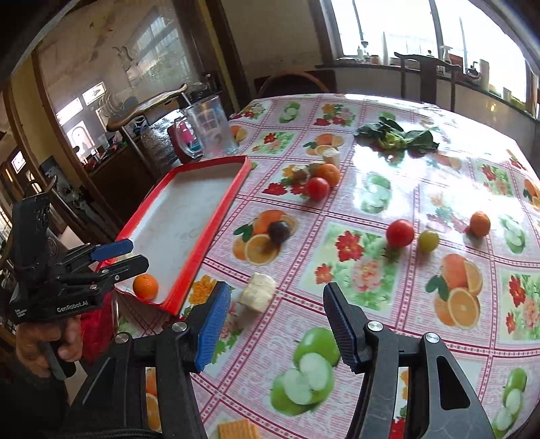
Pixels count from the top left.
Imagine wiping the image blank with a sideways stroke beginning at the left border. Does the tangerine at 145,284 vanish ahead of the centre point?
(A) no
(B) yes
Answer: (B) yes
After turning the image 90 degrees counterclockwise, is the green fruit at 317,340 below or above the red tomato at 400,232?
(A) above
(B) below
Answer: (B) below
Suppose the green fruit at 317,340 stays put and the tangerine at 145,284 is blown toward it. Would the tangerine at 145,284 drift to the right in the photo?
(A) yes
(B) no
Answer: (A) yes
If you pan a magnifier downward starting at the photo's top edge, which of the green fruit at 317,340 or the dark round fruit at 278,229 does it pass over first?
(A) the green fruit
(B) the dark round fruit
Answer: (B) the dark round fruit
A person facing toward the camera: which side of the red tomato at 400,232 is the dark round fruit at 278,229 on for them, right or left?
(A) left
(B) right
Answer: (B) right
